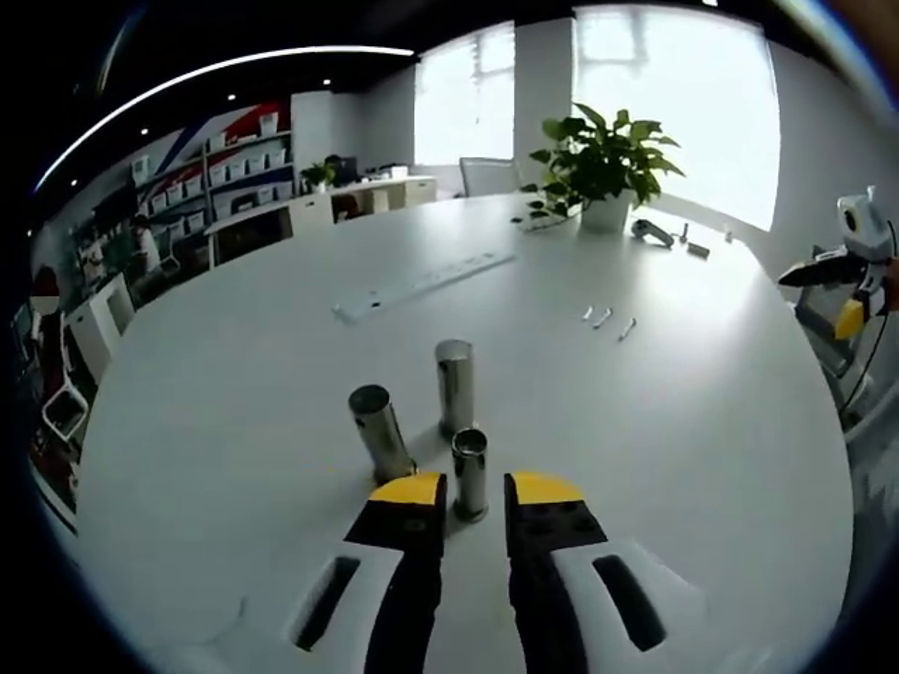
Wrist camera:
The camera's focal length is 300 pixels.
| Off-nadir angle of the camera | 56° |
